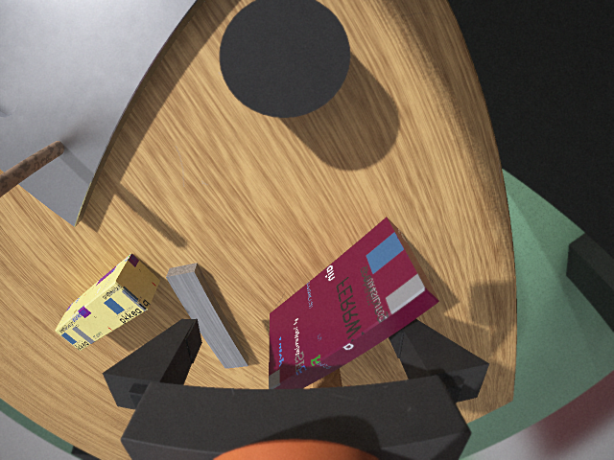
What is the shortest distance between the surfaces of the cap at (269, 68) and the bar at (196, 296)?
About 9 cm.

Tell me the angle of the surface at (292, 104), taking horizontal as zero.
About 0°.

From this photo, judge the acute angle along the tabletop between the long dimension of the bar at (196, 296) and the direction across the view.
About 78°.

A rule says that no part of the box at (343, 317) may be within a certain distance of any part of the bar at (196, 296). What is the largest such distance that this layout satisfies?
About 3 cm.

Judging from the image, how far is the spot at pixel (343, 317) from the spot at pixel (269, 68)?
About 11 cm.

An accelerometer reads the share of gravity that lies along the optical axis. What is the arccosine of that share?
About 32°.

